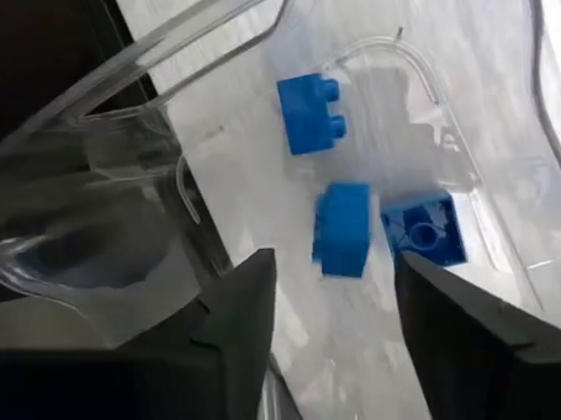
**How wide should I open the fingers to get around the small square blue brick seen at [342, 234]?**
2.4 centimeters.

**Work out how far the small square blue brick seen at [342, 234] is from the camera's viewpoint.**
17.1 centimeters.

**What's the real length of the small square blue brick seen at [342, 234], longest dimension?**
4.2 centimeters.

